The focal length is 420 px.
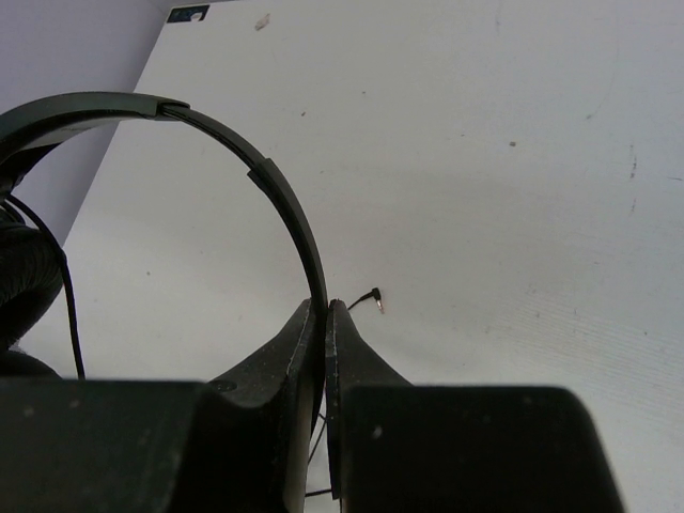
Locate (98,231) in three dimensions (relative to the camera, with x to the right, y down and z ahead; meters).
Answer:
(-0.423, -0.055, 0.721)

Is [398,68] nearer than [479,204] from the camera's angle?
No

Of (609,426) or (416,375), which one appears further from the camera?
(416,375)

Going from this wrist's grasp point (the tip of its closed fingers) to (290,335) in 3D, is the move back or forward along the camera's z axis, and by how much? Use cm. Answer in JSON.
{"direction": "back", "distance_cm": 4.3}

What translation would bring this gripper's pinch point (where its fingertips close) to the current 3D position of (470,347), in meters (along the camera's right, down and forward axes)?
(0.129, 0.065, 0.250)

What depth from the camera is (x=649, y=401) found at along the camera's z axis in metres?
0.33

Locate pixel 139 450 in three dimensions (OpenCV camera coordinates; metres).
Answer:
(-0.015, 0.014, 0.031)

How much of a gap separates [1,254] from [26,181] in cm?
73.4

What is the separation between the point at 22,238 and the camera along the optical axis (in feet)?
0.48

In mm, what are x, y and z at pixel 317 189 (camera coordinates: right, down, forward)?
(-31, -93, 534)

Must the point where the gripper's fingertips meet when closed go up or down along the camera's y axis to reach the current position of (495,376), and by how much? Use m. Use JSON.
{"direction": "down", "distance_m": 0.088}

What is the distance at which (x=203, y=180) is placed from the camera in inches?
25.05

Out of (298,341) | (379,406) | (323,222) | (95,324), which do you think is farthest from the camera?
(95,324)

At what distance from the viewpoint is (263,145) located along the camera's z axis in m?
0.60

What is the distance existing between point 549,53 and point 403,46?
18.0 cm

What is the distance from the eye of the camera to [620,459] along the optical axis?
1.072 feet

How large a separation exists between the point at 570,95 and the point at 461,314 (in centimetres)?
25.1

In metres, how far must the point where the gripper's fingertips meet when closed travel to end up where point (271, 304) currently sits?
0.38

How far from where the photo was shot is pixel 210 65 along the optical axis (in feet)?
2.33

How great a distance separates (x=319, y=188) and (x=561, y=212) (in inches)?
10.98

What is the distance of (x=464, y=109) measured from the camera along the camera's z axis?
0.47m

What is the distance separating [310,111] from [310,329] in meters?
0.52

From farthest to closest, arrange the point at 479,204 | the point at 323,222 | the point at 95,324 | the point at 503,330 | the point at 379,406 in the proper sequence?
the point at 95,324 → the point at 323,222 → the point at 479,204 → the point at 503,330 → the point at 379,406

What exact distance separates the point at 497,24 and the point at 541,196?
0.23 metres

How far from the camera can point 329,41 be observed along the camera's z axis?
0.60m

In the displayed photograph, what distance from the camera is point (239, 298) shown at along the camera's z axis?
21.30 inches

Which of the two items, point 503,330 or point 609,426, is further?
point 503,330
